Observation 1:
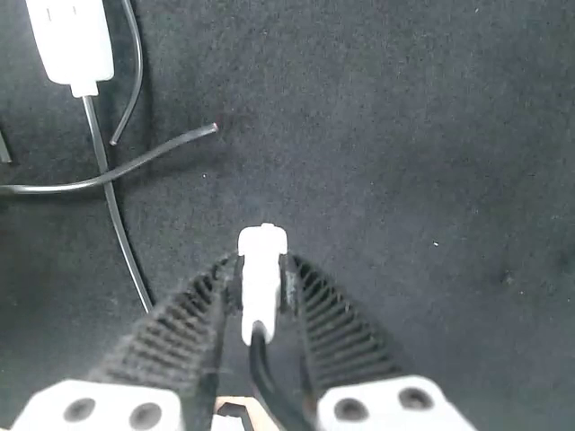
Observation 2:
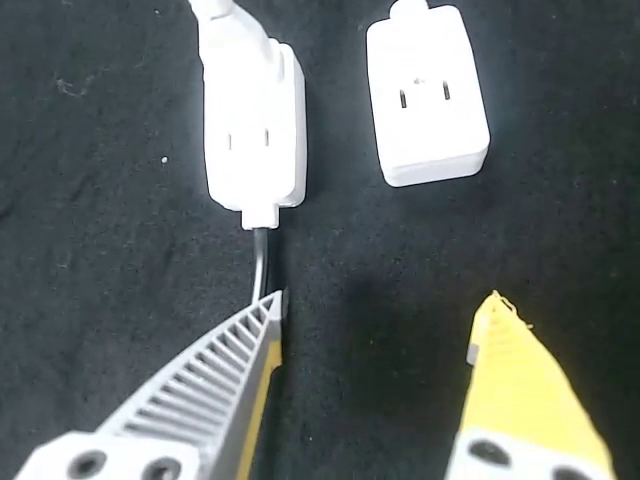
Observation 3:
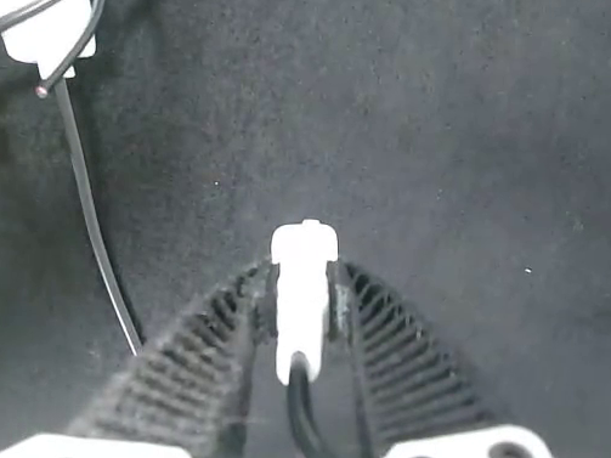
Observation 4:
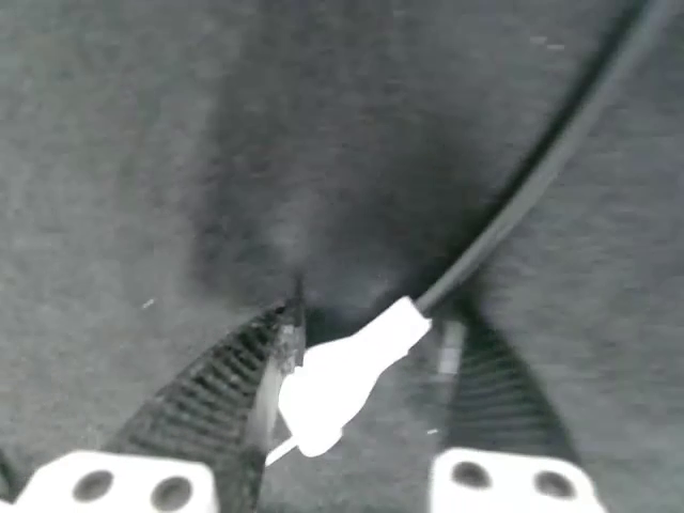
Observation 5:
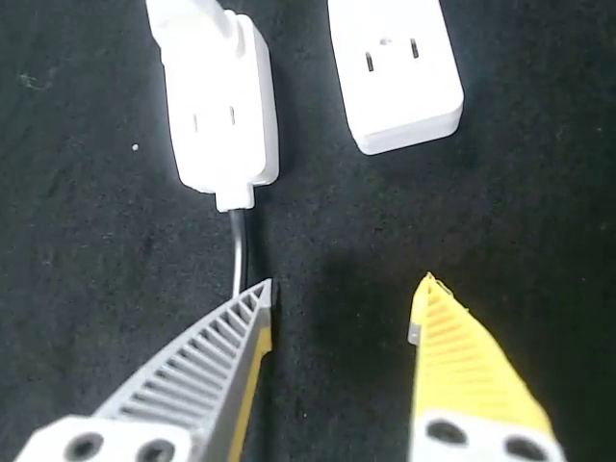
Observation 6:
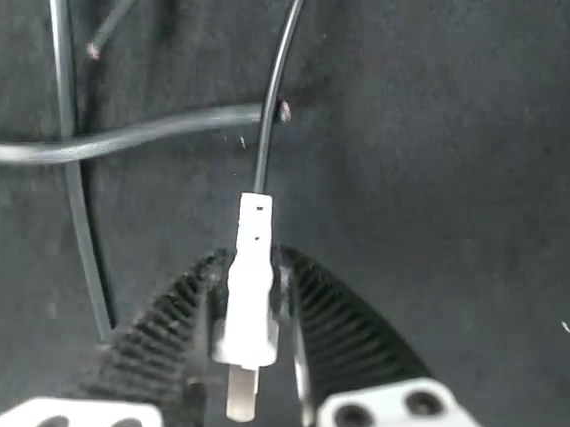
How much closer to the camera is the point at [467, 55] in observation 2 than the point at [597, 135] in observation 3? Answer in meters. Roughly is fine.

0.10 metres

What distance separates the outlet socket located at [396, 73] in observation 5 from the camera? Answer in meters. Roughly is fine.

0.12 metres

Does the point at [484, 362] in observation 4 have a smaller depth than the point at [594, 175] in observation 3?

yes

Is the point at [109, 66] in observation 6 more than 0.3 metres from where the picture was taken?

no

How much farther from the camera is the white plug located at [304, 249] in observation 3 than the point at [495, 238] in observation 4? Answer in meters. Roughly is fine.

0.03 metres

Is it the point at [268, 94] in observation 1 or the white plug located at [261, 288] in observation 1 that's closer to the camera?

the white plug located at [261, 288] in observation 1

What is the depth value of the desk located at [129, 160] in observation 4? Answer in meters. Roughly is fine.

0.11 metres

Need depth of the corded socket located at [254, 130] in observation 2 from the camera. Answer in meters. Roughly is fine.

0.14 metres

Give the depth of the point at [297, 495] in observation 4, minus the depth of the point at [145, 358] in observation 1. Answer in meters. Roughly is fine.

0.07 metres

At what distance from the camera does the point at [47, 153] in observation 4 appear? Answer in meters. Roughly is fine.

0.11 metres

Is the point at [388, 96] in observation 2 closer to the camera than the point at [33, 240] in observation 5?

yes

